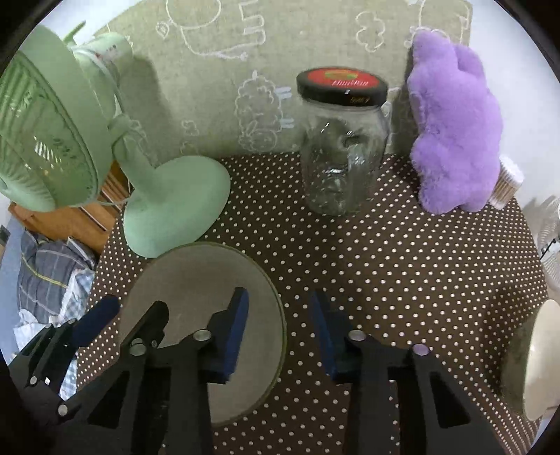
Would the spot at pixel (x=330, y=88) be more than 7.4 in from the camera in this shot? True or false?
false
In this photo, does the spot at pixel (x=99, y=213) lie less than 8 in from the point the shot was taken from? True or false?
false
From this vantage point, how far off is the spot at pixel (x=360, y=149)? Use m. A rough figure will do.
0.14 m
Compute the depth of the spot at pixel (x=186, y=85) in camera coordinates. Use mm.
209 mm
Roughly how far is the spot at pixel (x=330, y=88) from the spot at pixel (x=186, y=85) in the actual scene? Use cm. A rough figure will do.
21 cm
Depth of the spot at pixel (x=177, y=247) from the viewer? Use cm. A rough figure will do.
15 cm
